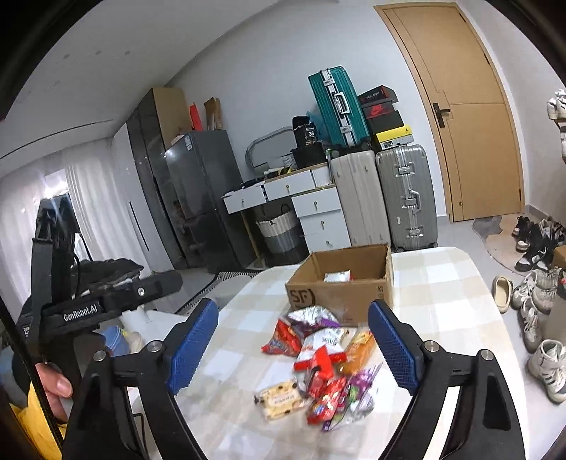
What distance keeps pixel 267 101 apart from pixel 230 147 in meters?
0.759

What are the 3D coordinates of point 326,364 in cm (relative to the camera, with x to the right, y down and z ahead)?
(5.1, 18.3, 29.8)

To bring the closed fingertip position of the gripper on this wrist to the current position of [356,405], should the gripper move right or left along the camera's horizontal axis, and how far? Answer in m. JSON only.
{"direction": "right", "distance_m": 0.080}

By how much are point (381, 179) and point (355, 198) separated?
26.8 centimetres

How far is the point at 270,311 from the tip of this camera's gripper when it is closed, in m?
0.494

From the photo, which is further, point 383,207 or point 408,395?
point 383,207

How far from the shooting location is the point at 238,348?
474 millimetres

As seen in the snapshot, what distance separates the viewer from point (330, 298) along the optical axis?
416 mm

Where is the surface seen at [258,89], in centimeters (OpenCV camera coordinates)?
(-41.9, -182.9, 205.1)

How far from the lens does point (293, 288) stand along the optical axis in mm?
452

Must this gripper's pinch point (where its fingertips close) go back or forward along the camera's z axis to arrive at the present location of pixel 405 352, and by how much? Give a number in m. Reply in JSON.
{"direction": "back", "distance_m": 0.060}

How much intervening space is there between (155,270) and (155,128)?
2.423 m

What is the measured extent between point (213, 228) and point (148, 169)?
1.527 m

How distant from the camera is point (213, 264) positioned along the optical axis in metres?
2.650

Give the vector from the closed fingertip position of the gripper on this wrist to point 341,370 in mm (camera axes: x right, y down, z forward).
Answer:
(73, 159, 166)

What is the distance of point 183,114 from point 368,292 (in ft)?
10.727

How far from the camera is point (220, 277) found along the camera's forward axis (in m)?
2.488

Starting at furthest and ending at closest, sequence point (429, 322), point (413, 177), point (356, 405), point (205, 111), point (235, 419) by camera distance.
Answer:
point (205, 111) → point (413, 177) → point (429, 322) → point (235, 419) → point (356, 405)

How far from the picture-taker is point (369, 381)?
0.252 metres

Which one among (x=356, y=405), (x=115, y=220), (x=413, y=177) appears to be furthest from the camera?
(x=115, y=220)

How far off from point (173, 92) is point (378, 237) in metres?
3.303

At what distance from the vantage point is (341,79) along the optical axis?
1351 millimetres

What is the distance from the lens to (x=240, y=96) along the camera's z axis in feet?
7.063

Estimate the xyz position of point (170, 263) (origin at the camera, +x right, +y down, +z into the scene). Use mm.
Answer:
(-2010, 287, 3144)

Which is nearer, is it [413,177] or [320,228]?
[413,177]

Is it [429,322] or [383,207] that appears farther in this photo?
[383,207]

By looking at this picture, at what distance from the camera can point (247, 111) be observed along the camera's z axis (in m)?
2.222
